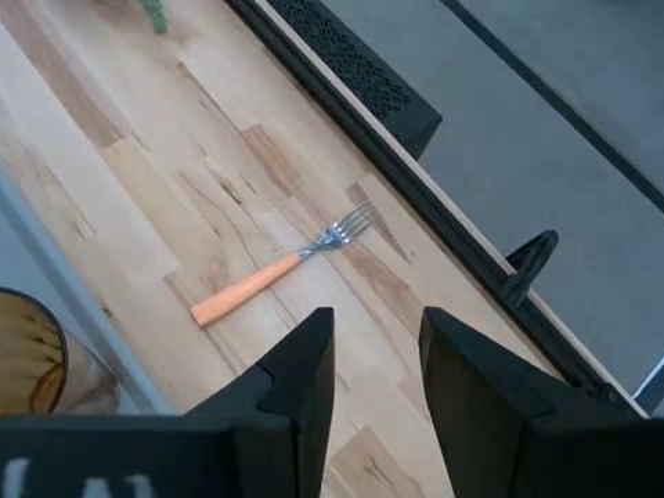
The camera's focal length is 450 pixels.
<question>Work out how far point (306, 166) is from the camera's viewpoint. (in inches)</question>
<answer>19.0</answer>
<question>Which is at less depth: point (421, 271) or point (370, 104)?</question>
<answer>point (421, 271)</answer>
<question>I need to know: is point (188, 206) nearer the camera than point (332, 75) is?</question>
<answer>yes</answer>
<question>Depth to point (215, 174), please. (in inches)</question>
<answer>18.1</answer>
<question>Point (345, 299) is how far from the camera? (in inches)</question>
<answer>17.0</answer>
